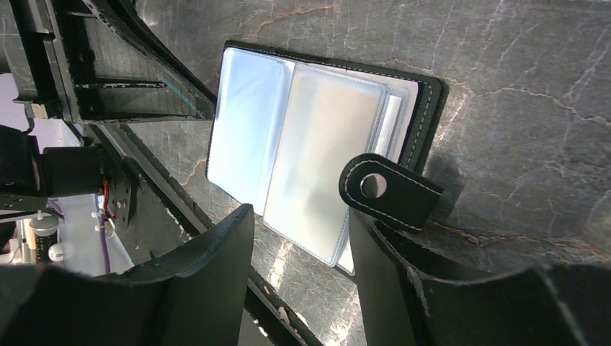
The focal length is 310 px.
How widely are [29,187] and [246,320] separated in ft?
0.935

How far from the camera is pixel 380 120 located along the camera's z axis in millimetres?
137

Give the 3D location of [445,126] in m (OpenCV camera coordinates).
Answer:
(0.058, -0.019, 0.126)

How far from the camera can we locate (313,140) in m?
0.163

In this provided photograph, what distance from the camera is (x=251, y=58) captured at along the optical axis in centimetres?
19.2

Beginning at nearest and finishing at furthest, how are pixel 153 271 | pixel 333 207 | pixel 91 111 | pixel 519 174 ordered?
pixel 153 271 → pixel 519 174 → pixel 333 207 → pixel 91 111

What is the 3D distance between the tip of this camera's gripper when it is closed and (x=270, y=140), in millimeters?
55

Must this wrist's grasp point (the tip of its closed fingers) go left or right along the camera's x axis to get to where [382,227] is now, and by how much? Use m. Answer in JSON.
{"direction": "right", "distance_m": 0.029}

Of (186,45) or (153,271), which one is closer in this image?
(153,271)

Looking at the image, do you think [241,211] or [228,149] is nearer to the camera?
[241,211]

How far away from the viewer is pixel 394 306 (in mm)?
76

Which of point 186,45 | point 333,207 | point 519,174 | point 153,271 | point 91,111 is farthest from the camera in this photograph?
point 186,45

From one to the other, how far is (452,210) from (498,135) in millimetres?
34

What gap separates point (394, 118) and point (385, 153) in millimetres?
15

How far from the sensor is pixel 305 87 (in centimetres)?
16.4

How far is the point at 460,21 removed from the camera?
0.390ft

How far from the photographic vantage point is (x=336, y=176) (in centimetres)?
15.5

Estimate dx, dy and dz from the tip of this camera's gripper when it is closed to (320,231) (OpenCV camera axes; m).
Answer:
(0.010, 0.013, 0.016)

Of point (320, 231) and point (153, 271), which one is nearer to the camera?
point (153, 271)

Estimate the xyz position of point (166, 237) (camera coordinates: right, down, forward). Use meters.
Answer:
(-0.141, 0.064, 0.316)

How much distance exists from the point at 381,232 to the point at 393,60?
8.0 centimetres

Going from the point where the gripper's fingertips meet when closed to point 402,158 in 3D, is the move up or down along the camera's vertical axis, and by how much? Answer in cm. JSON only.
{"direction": "up", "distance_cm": 2.4}

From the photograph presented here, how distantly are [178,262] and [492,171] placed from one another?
11.2cm

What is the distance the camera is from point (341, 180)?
0.407 ft

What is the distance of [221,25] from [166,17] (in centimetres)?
9.2

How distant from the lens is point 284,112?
17.6cm

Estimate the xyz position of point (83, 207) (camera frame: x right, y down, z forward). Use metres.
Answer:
(-0.382, 0.058, 0.535)
